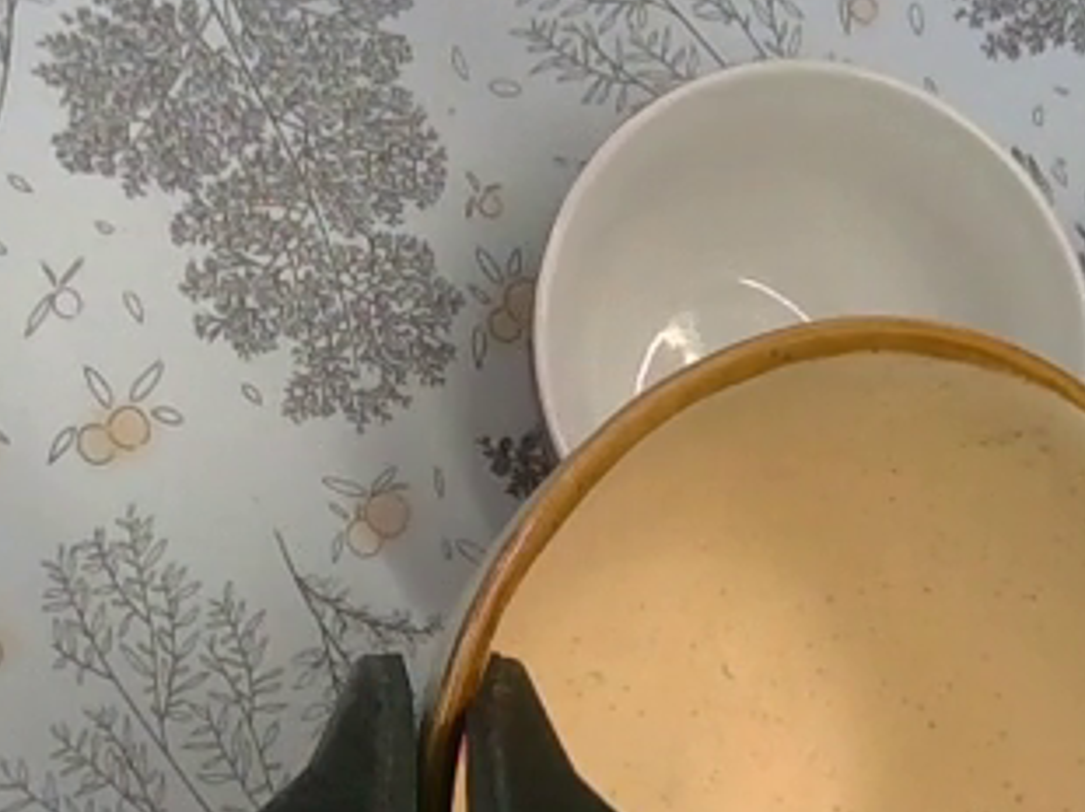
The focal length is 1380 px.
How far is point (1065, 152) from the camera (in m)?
0.347
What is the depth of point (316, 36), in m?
0.322
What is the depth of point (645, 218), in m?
0.296
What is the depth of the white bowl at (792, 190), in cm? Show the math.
Real span ≈ 10.5 cm
Edge pixels: (541, 272), (1048, 208)
Span in the image = √((1048 − 541)² + (272 − 208)²) = 511 px
Depth = focal length × real span / span in the image = 1380 × 10.5 / 511 = 28.4 cm
